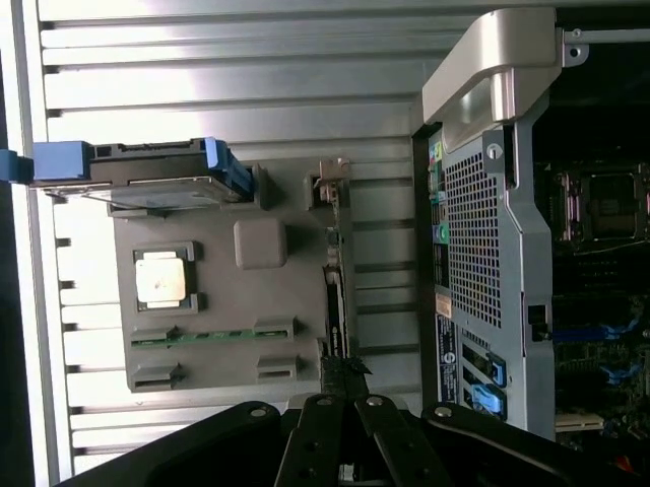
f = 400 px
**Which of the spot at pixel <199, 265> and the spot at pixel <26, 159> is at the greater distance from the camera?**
spot at pixel <199, 265>

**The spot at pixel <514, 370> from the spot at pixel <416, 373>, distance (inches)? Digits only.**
6.5

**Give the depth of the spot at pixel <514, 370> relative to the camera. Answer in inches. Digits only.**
8.8

